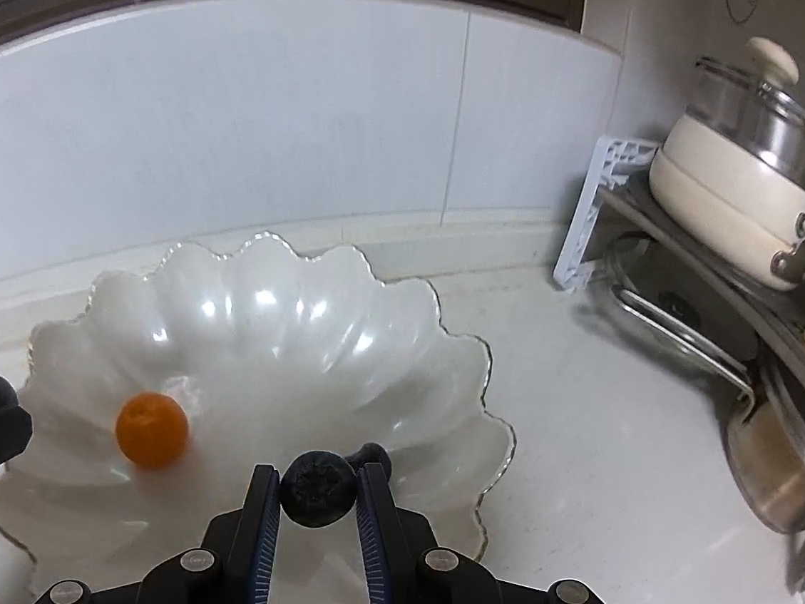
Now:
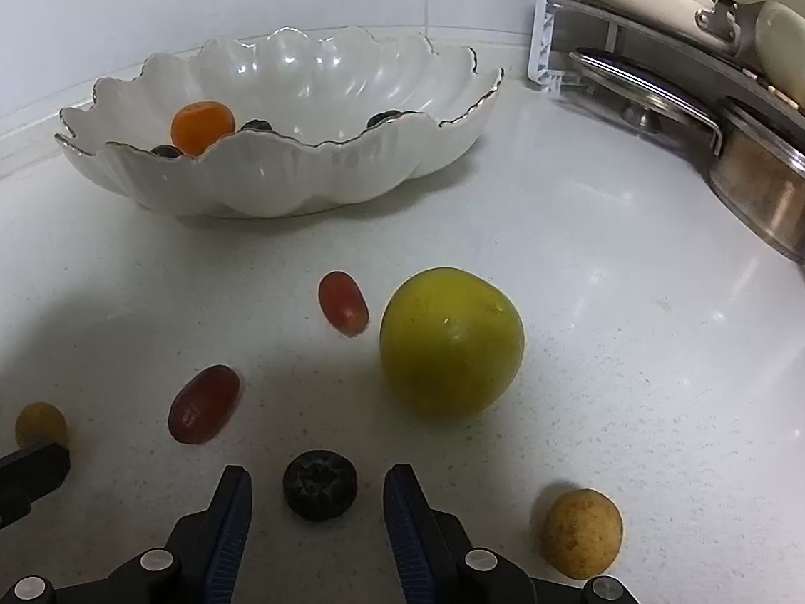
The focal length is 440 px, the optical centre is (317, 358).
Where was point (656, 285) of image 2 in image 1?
out of view
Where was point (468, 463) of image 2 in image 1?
out of view
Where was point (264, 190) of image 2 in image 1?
out of view
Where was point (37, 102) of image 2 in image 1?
out of view
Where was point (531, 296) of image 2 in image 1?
out of view
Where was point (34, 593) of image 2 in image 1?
on the gripper
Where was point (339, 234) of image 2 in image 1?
out of view
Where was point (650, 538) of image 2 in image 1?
out of view
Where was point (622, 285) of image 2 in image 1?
out of view
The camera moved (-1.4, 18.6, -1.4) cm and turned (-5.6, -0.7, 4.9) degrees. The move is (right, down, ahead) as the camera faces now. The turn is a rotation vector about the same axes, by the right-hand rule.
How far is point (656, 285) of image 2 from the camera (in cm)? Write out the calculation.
In image 1: out of view, so can't triangulate
Estimated depth: about 18.7 cm
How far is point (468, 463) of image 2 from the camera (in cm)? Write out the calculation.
In image 1: out of view, so can't triangulate
Estimated depth: about 13.8 cm
